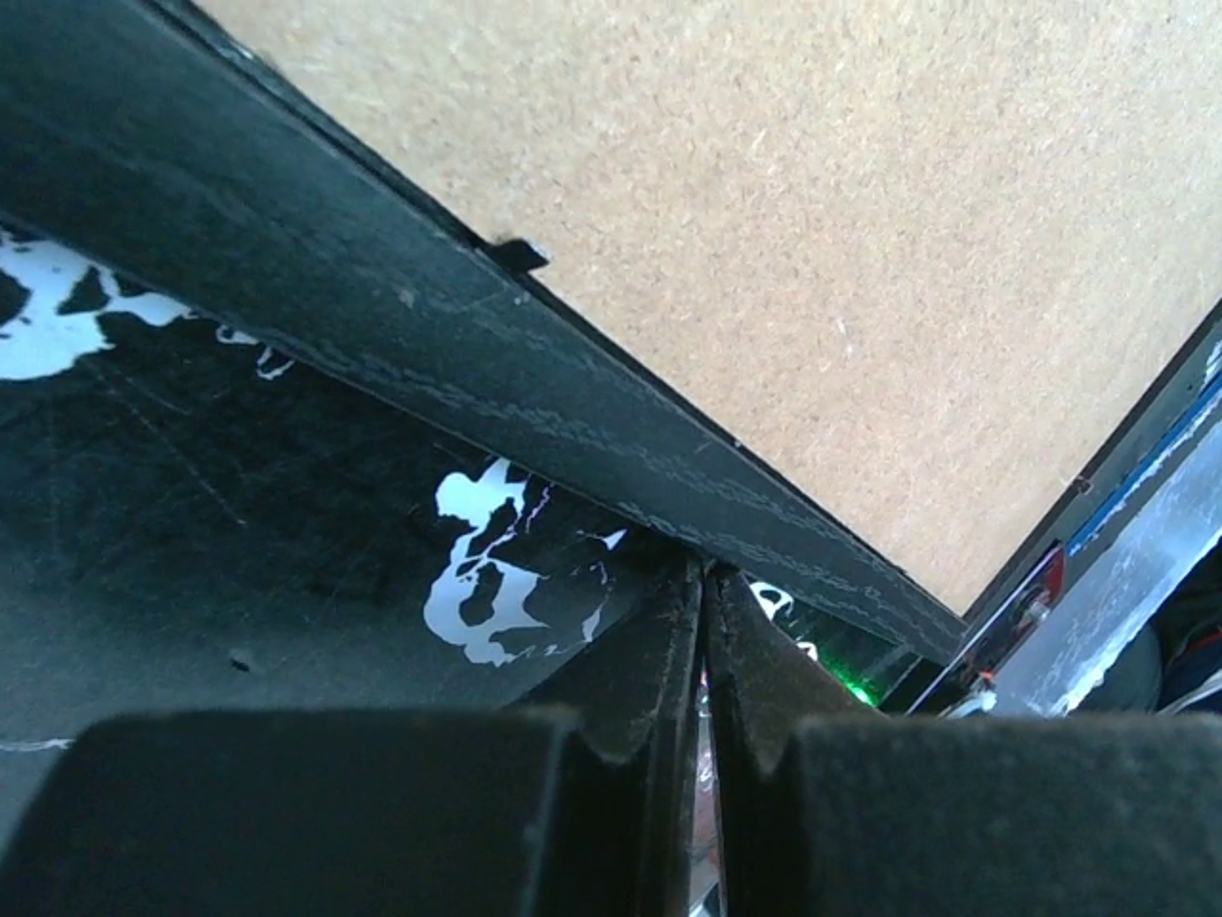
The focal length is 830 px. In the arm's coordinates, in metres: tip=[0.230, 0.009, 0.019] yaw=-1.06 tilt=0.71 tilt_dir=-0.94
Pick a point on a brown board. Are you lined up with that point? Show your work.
Brown board: at (946, 199)
Where the gripper would land if lowered straight down: (701, 564)
Gap right in the picture ≈ 0.049 m
Gap up in the picture ≈ 0.055 m
Picture right, in the arm's axes = (cos(yaw), sin(yaw)) = (cos(-1.06), sin(-1.06)) = (0.489, -0.872)
Picture up, in the arm's axes = (-sin(yaw), cos(yaw)) = (0.872, 0.489)
Move = gap right × picture right + gap up × picture up = 0.049 × (0.489, -0.872) + 0.055 × (0.872, 0.489) = (0.072, -0.016) m
New position = tip + move = (0.230, 0.009) + (0.072, -0.016) = (0.302, -0.007) m
Distance to move = √(0.072² + (-0.016)²) = 0.074 m
Lined up (within 0.02 m)? 0.074 ≥ 0.02, so no
